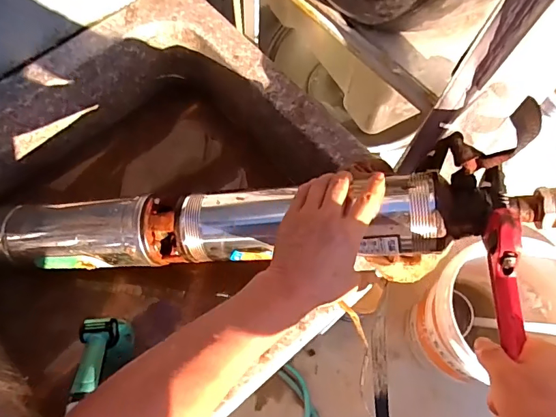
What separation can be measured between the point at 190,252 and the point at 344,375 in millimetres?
703

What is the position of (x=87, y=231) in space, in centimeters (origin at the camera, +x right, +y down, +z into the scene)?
(-23.5, 2.8, 53.7)

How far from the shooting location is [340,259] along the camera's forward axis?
40.8 centimetres

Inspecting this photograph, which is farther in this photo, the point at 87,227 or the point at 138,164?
the point at 138,164

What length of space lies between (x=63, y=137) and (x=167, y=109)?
179 millimetres

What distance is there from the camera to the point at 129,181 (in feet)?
3.297

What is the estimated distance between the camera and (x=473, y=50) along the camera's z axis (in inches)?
15.50

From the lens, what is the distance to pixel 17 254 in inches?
22.13

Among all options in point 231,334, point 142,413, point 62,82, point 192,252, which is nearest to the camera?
point 142,413

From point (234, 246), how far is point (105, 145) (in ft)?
1.310

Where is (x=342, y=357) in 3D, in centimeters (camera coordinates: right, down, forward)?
(15.5, 36.0, 106.4)

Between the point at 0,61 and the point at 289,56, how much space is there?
436 mm

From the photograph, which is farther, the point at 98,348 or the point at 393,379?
the point at 393,379

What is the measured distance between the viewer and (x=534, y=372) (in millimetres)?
319

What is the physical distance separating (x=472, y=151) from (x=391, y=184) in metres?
0.082

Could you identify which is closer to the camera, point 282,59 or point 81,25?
point 81,25

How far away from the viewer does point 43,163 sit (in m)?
0.691

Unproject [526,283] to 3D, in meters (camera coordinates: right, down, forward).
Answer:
(0.565, 0.172, 1.028)

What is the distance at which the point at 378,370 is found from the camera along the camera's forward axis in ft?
2.797

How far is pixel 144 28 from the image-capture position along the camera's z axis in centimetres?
64.6

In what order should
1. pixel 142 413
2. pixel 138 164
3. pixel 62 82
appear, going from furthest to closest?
pixel 138 164 > pixel 62 82 > pixel 142 413

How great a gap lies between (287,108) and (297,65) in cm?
21.8

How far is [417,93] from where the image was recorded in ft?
1.637
